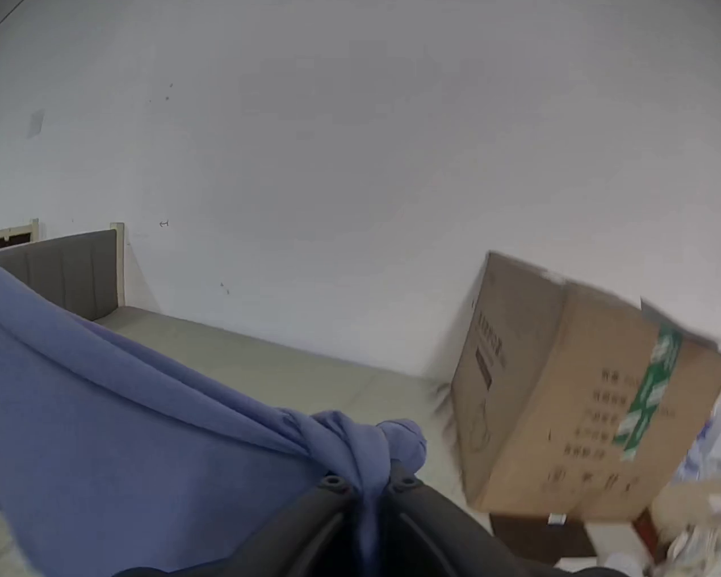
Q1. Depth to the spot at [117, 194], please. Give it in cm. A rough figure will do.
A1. 120 cm

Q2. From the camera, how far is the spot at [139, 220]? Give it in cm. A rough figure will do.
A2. 121 cm

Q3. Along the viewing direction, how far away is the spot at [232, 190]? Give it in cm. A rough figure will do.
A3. 113 cm

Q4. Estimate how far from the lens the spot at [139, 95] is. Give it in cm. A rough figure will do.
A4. 109 cm

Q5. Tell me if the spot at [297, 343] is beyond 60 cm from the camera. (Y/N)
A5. Y

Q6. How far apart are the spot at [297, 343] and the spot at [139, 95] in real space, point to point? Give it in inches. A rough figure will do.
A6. 53 in

